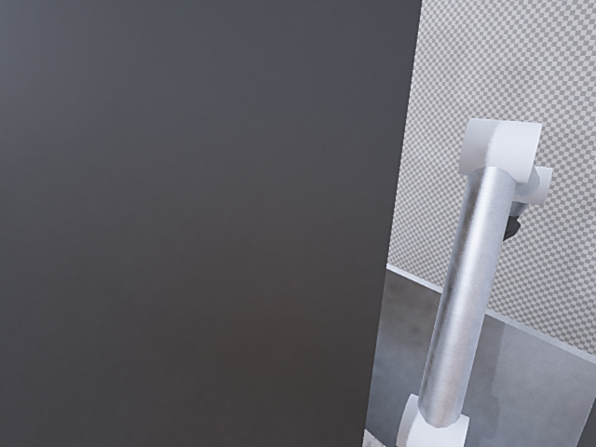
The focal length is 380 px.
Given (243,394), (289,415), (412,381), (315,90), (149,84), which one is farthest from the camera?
(412,381)

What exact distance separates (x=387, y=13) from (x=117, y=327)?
0.863 ft

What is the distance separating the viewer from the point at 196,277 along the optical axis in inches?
10.15

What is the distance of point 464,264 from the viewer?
469 mm

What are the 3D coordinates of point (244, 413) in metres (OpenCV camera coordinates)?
(-0.043, 0.153, 0.310)

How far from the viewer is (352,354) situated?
32.0cm

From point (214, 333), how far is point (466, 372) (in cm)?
35.5

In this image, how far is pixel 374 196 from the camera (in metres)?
0.274

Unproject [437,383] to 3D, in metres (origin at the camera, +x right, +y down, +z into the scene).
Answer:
(0.177, 0.203, 0.488)

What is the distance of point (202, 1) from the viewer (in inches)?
8.05

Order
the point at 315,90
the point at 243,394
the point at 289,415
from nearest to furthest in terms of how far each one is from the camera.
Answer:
the point at 315,90 < the point at 243,394 < the point at 289,415

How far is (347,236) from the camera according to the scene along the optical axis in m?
0.280

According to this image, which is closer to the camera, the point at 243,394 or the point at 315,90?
the point at 315,90

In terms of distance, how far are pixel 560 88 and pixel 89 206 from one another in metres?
2.722

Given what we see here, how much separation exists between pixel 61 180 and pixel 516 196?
74.4cm

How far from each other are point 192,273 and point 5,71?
0.484 ft

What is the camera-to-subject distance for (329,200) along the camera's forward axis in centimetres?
26.6

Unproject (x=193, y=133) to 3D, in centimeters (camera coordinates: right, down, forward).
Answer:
(-6.2, -5.3, 22.6)

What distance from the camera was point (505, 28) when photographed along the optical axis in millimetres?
2398

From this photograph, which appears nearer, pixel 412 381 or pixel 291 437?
pixel 291 437

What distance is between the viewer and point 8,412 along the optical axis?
0.254 m

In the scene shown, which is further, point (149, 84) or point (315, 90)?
point (315, 90)

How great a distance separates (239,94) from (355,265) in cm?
14.8
